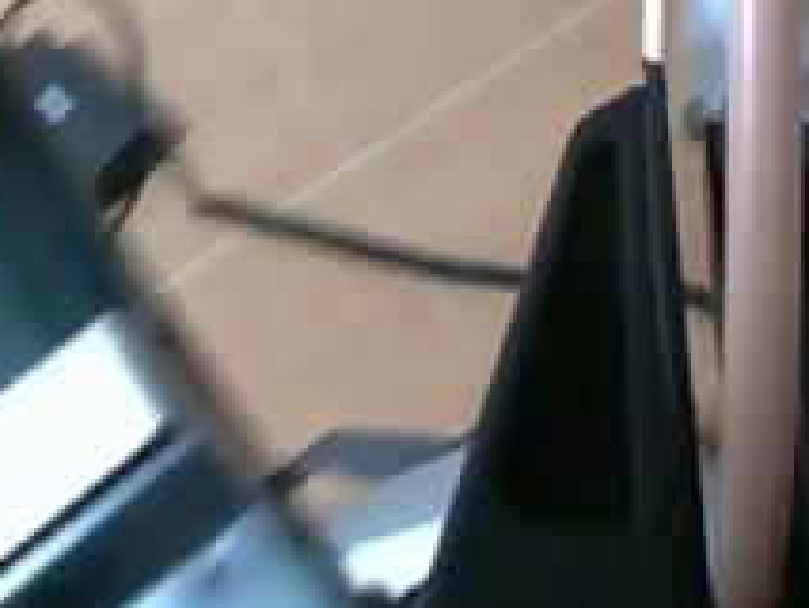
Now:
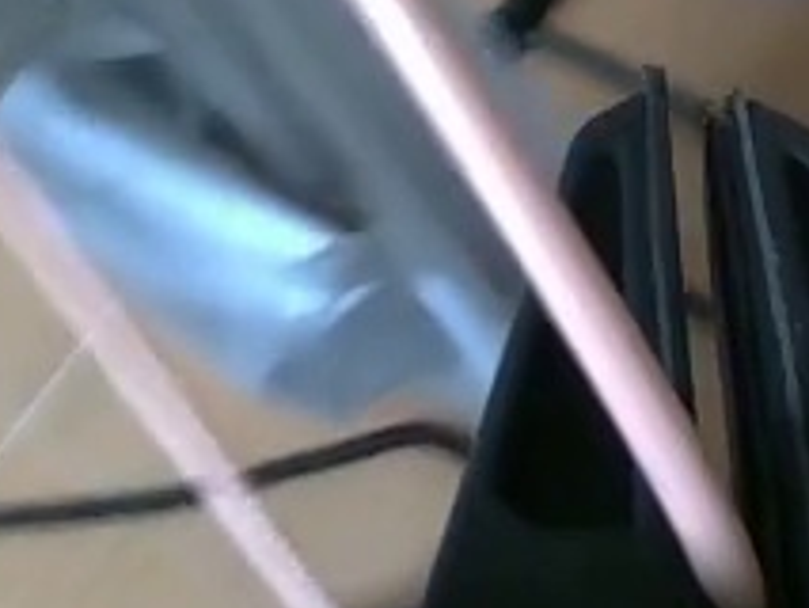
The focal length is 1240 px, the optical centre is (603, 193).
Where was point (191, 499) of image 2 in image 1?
[489, 280]
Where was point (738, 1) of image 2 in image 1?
out of view
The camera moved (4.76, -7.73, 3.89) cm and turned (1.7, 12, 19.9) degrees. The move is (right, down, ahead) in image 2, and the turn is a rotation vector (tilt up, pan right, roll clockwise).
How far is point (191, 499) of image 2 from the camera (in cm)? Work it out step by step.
In image 1: (489, 280)
Lens distortion: small
With the camera's turn undone = (489, 280) rotated by (-1.7, -12, -19.9) degrees = (268, 402)
Disparity in y = 402 − 499 = -97 px
Pixels from centre = 402 − 193 = 209 px
Depth = (focal length × move down − pixels from centre × move ahead) / disparity = (1240 × (-7.73) − 209 × 3.89) / (-97) = (-9585.2 − 813.01) / (-97) = -10398.21 / (-97) = 107.2 cm
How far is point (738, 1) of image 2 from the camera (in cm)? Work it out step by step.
In image 1: out of view, so can't triangulate
Depth ≈ 115.2 cm
